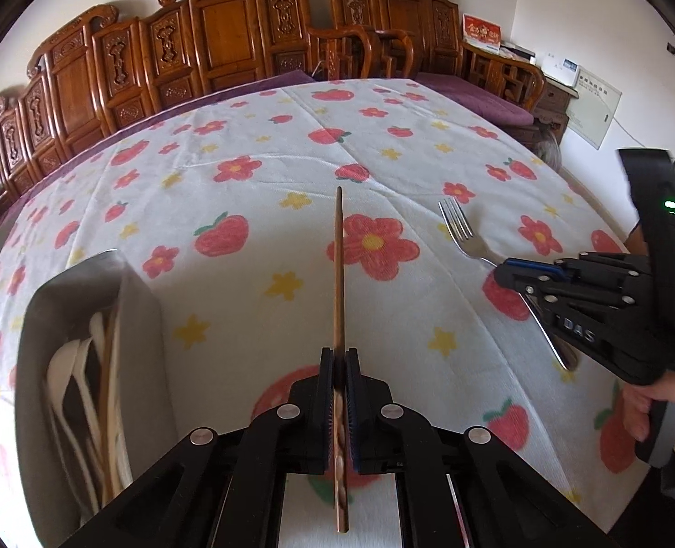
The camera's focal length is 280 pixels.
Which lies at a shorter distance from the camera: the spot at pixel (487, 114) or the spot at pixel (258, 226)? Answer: the spot at pixel (258, 226)
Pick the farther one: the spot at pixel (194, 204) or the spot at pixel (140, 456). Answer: the spot at pixel (194, 204)
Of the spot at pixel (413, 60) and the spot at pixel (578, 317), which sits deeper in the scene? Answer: the spot at pixel (413, 60)
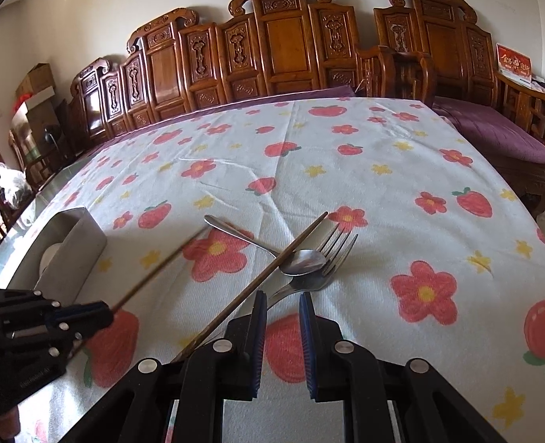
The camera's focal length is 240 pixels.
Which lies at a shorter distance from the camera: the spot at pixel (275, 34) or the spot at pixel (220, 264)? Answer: the spot at pixel (220, 264)
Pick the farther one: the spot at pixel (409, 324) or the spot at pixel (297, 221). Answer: the spot at pixel (297, 221)
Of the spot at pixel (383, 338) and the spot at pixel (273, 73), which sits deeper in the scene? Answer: the spot at pixel (273, 73)
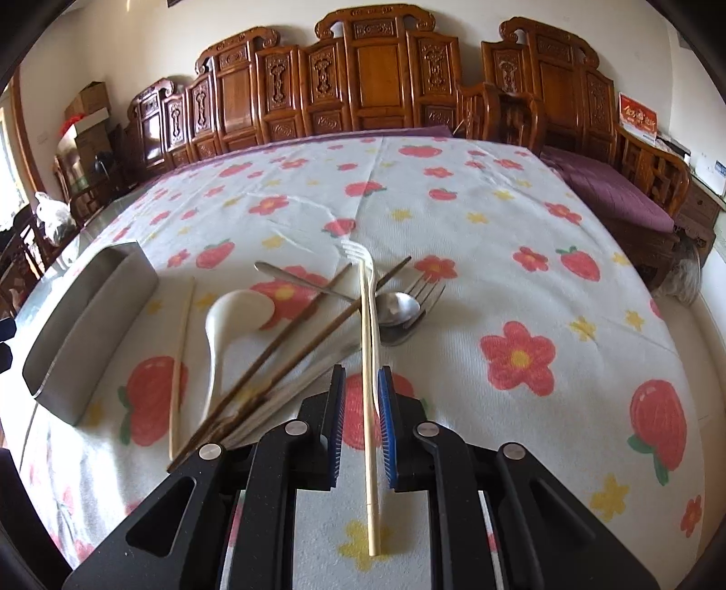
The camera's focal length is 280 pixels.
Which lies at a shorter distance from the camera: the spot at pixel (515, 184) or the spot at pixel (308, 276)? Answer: the spot at pixel (308, 276)
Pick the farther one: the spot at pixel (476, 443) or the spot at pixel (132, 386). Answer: the spot at pixel (132, 386)
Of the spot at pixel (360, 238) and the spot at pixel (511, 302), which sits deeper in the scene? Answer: the spot at pixel (360, 238)
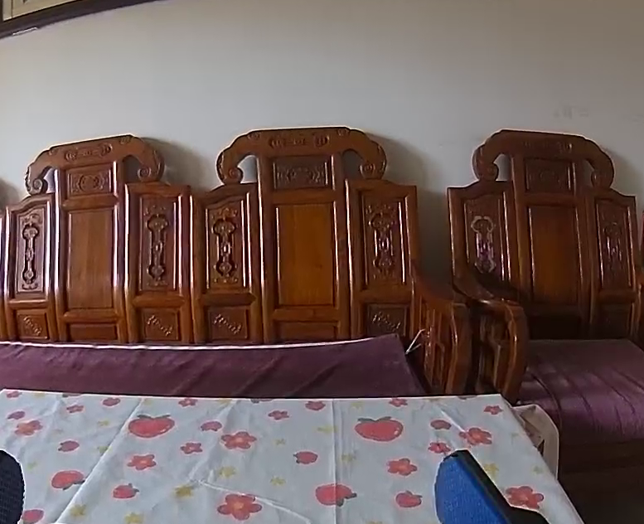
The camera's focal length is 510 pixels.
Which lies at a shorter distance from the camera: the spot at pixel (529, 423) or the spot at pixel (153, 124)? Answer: the spot at pixel (529, 423)
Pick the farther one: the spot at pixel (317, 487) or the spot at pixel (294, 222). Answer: the spot at pixel (294, 222)
